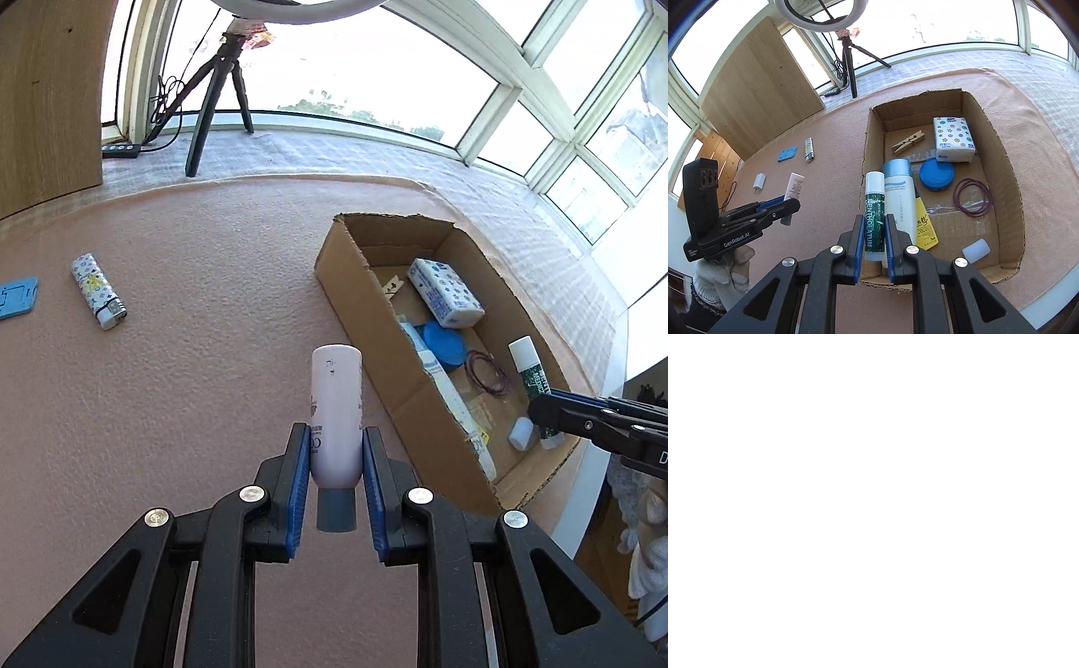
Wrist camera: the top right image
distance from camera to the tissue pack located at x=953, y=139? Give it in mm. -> Its depth is about 190 millimetres.
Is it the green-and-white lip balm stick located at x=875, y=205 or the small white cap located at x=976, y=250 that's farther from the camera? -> Probably the small white cap.
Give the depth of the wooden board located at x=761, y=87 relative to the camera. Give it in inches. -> About 14.5 inches.
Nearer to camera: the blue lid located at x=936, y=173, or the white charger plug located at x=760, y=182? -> The blue lid is nearer.
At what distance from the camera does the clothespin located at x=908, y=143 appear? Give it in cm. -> That's 24.2 centimetres.
